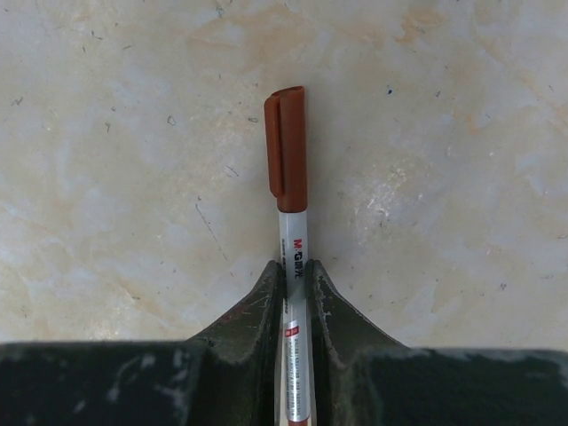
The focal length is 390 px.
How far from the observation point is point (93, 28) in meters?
0.130

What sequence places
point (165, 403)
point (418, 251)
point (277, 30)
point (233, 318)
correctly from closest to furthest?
1. point (165, 403)
2. point (233, 318)
3. point (277, 30)
4. point (418, 251)

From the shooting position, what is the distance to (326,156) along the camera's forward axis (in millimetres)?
138

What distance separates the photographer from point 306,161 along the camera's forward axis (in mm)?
134

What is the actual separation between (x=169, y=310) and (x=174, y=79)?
0.090m

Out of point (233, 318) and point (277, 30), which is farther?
point (277, 30)

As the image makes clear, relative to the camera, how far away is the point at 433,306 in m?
0.154

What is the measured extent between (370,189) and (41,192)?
12.3 cm

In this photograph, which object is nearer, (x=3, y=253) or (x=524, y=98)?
(x=524, y=98)

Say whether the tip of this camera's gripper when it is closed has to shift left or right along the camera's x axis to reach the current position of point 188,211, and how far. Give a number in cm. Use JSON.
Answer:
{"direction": "left", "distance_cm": 4.1}

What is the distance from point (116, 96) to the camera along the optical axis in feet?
0.446

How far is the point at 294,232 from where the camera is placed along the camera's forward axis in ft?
0.459

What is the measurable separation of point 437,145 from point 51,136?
0.138 meters

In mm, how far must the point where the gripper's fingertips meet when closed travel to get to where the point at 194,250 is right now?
41

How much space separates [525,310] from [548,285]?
0.014m

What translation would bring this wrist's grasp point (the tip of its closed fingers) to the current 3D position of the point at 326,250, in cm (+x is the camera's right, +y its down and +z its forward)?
(1.1, -0.7, 0.0)

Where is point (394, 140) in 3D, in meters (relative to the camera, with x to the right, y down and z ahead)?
(0.040, -0.026, 0.135)

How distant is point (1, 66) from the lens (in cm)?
13.5

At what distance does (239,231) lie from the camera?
149 millimetres

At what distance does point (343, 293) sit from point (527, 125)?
0.303 feet

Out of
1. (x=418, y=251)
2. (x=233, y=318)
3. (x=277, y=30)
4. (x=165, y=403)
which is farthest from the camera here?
(x=418, y=251)

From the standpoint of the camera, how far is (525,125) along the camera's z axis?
0.130 metres

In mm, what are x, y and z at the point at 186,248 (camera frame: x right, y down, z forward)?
(-37, 14, 152)

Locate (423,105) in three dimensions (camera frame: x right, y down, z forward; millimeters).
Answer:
(49, -38, 131)

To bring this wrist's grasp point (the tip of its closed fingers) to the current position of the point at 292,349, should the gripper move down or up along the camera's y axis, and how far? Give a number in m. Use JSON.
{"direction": "down", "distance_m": 0.033}

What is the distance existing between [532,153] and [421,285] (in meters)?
0.065

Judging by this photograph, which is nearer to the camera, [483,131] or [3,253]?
[483,131]
